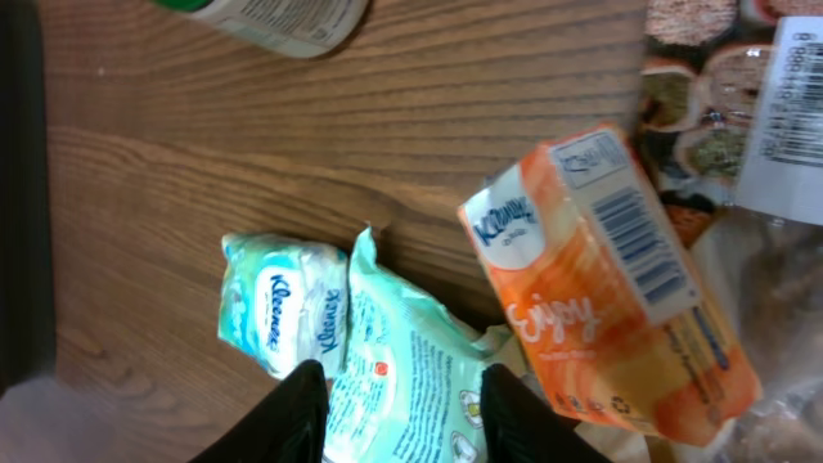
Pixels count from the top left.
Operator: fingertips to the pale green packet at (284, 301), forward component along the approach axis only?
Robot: 6.7 centimetres
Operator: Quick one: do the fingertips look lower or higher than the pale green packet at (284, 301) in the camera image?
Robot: lower
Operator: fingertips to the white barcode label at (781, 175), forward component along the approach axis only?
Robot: 3.7 centimetres
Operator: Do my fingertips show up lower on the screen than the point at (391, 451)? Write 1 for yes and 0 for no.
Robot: 0
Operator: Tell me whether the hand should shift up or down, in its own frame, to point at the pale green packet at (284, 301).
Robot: down
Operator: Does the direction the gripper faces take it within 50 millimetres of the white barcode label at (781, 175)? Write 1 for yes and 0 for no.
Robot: 0
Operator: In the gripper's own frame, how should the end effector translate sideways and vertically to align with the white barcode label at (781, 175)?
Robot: 10.1 centimetres right and 3.8 centimetres up
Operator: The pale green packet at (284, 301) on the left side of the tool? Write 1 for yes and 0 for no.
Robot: 1
